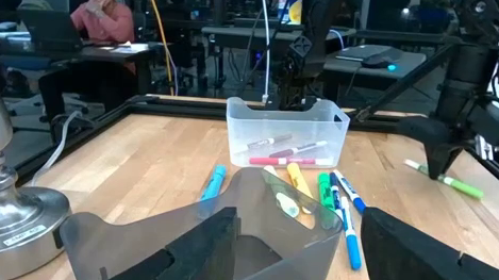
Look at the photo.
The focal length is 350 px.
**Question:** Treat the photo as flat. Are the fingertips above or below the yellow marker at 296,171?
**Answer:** below

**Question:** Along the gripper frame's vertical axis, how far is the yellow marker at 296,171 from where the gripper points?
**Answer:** down: 0.134 m

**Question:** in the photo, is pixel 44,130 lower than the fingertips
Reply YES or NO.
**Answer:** NO

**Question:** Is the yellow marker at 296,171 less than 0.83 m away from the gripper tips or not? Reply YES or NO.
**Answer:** YES

